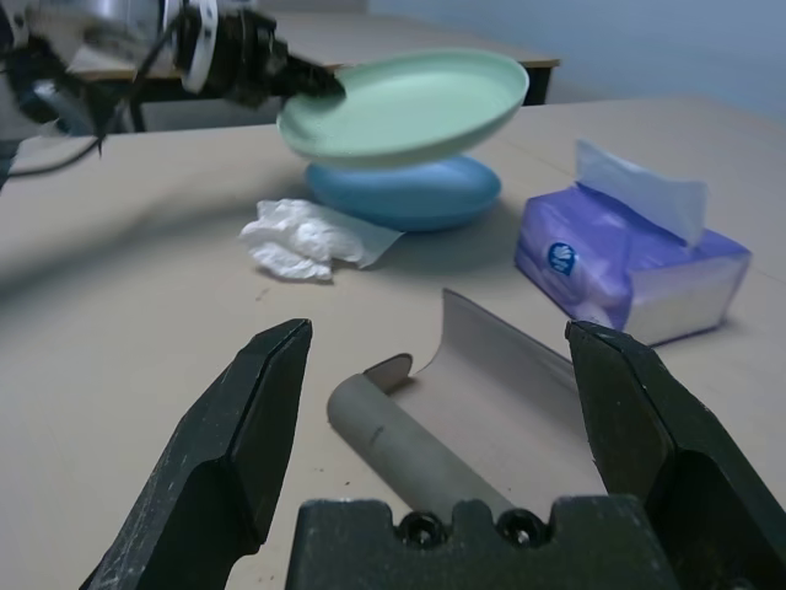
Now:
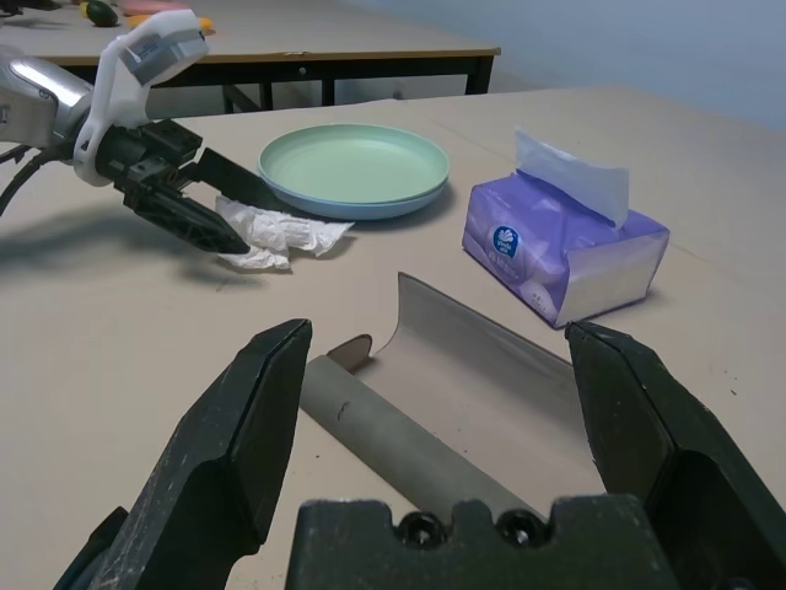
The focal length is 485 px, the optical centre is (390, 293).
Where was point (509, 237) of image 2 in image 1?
[565, 254]
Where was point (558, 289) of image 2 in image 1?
[619, 312]
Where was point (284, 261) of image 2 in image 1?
[326, 271]
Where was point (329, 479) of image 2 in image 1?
hidden
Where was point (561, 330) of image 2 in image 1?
hidden
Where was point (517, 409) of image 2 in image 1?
[569, 445]
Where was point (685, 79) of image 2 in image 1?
[765, 88]
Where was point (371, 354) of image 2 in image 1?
[410, 375]
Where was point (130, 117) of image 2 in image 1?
moved
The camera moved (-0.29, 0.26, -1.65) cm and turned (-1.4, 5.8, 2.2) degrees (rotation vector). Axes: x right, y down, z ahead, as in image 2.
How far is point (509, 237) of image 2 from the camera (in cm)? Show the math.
Match in image 1: (565, 254)
Lens distortion: small
Corrected for the turn = (565, 254) rotated by (1.4, -5.8, -2.2) degrees = (510, 238)
Parallax in x = 510 - 509 = 1 px, too small to triangulate
Depth by eye ≈ 34.7 cm
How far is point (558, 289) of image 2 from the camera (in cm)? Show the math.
Match in image 1: (619, 312)
Lens distortion: small
Corrected for the turn = (619, 312) rotated by (1.4, -5.8, -2.2) degrees = (562, 292)
Parallax in x = 562 - 558 = 4 px, too small to triangulate
Depth by eye ≈ 31.9 cm
